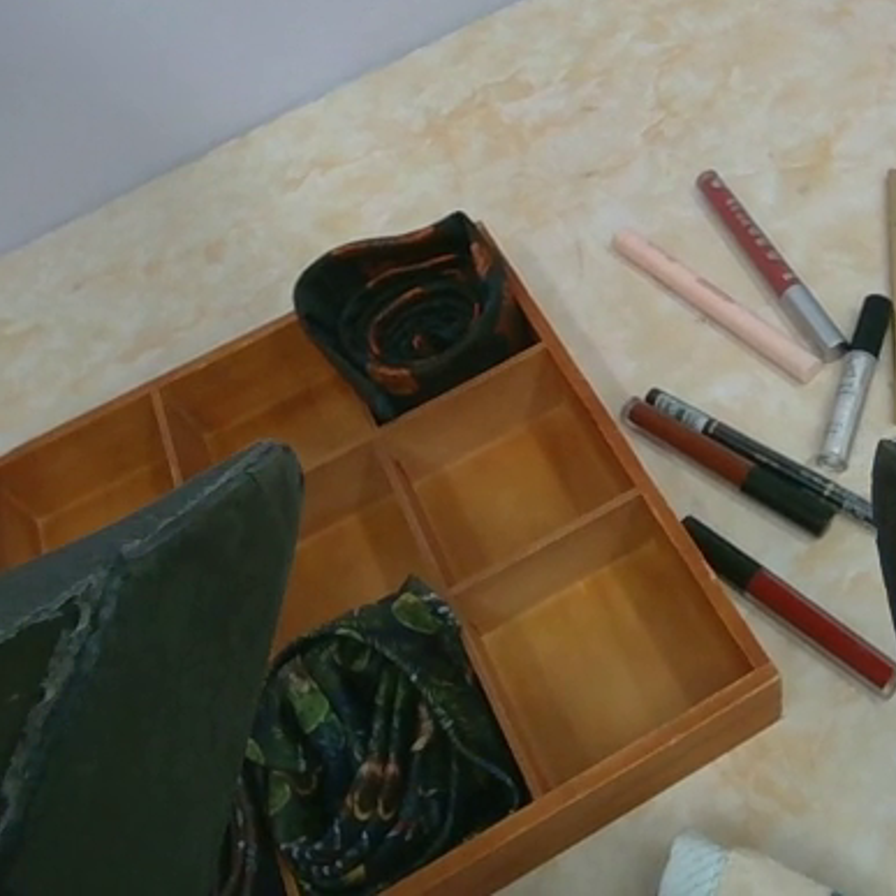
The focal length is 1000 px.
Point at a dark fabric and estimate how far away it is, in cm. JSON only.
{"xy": [404, 304], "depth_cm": 46.4}
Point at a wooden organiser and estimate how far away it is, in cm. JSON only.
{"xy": [487, 496], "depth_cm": 44.6}
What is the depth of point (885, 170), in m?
0.529
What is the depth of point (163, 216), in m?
0.605
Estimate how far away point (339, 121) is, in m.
0.631
